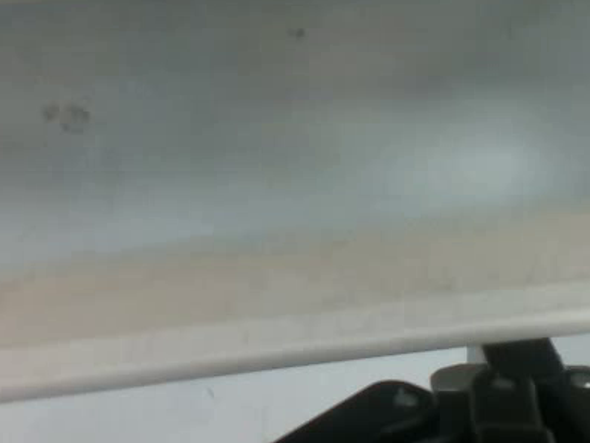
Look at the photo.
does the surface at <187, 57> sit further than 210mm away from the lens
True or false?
true
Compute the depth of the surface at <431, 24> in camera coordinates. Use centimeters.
The surface at <431, 24> lies at roughly 36.3cm from the camera.
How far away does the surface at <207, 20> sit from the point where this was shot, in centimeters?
Seen from the camera, the surface at <207, 20> lies at a depth of 37.6cm.
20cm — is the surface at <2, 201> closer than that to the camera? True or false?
false
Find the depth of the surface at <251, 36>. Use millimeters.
Along the camera's viewing axis, the surface at <251, 36> is 372mm out.
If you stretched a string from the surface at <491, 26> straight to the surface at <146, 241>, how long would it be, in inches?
Measured in 3D, the distance from the surface at <491, 26> to the surface at <146, 241> is 6.4in.
